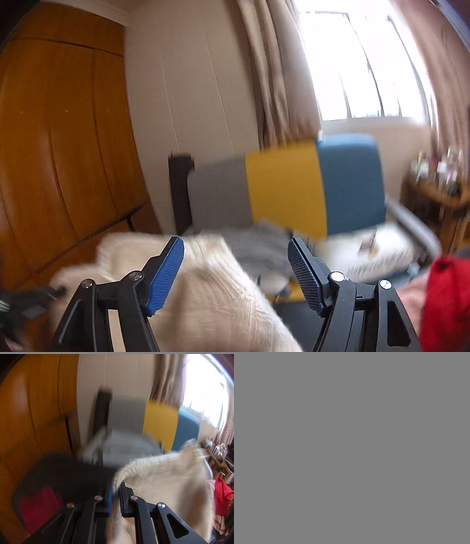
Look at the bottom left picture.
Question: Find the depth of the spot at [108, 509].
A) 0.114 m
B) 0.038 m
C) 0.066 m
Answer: C

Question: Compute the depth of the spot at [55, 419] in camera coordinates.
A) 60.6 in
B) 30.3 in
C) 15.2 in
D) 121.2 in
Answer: B

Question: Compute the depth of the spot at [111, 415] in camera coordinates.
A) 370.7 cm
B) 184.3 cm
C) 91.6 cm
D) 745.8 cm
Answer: C

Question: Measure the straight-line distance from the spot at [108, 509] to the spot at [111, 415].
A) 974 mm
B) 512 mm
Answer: A

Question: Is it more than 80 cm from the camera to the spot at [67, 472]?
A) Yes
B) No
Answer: B

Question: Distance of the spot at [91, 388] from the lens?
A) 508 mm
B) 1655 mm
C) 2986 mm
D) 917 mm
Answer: D

